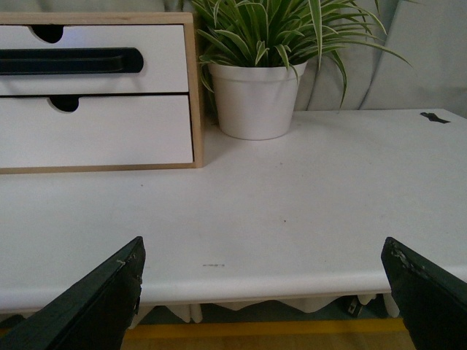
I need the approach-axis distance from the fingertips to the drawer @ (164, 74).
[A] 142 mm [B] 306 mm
B
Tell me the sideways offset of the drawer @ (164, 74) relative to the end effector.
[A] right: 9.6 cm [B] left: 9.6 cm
B
